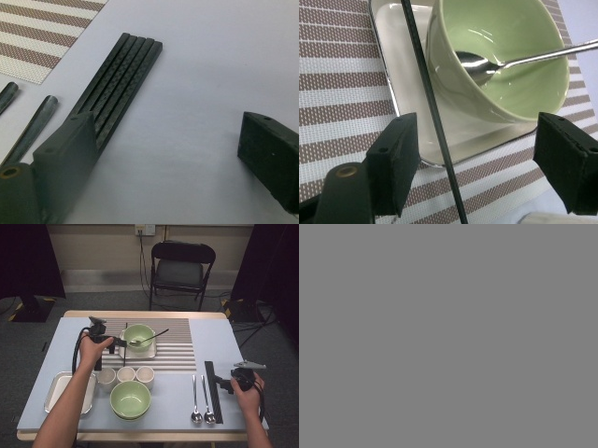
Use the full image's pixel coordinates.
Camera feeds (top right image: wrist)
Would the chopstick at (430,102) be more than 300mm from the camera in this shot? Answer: no
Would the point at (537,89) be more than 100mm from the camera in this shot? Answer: yes
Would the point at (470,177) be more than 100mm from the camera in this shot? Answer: yes
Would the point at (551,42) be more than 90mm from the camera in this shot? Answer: yes
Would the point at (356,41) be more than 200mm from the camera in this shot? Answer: no
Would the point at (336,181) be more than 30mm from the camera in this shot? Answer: yes
